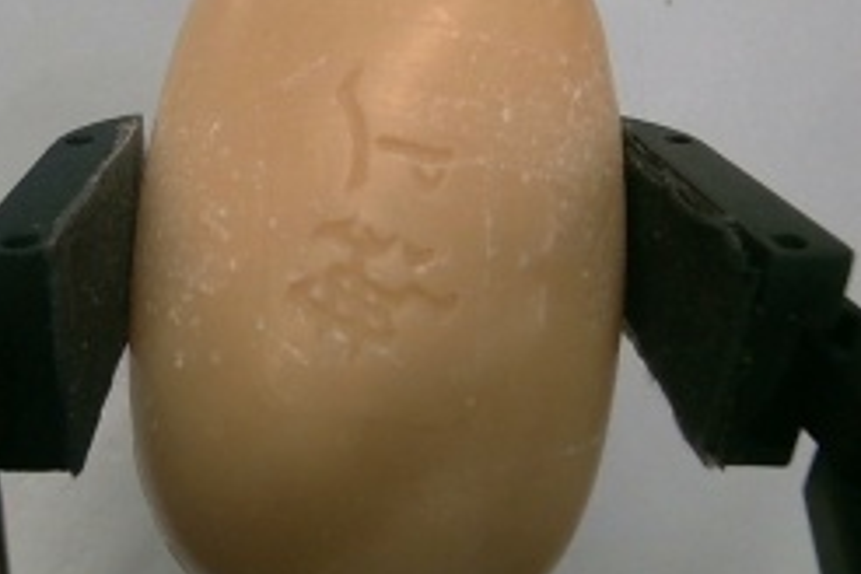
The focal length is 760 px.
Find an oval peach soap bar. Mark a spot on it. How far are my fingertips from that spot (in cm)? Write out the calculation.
Where the fingertips would meet: at (355, 156), depth ≈ 10.8 cm
Oval peach soap bar: at (379, 232), depth ≈ 7.3 cm
Ahead = object depth - fingertip depth = 7.3 - 10.8 = -3.5 cm
Right of the fingertips ≈ 0.1 cm
Down from the fingertips ≈ 0.9 cm
Total distance = √(ahead² + right² + down²) = √((-3.5)² + 0.1² + 0.9²) = 3.6 cm
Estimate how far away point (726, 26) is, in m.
0.174
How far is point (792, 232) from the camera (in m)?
0.073
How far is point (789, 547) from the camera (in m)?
0.153
